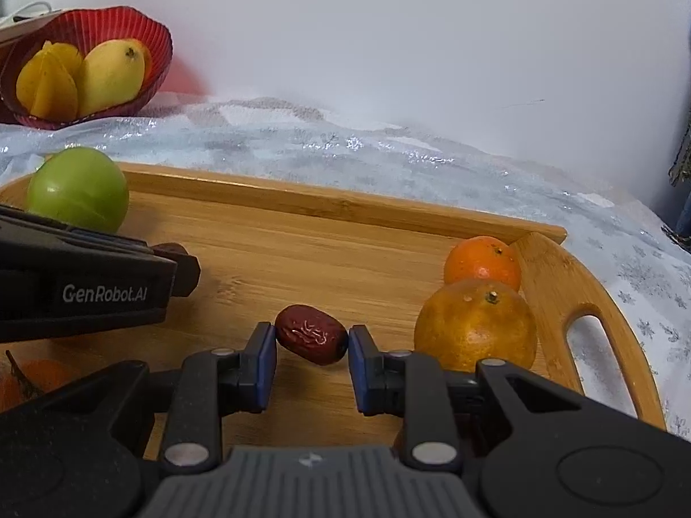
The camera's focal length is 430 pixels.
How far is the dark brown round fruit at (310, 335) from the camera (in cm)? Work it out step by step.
True size ≈ 1.7 cm
Edge pixels: (300, 356), (322, 312)
Apparent size = √((322 − 300)² + (356 − 312)²) = 49 px
Depth = focal length × true size ÷ apparent size = 430 × 1.7 ÷ 49 = 14.9 cm
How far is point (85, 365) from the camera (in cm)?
16.2
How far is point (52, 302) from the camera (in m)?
0.074
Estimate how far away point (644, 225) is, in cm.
37.4
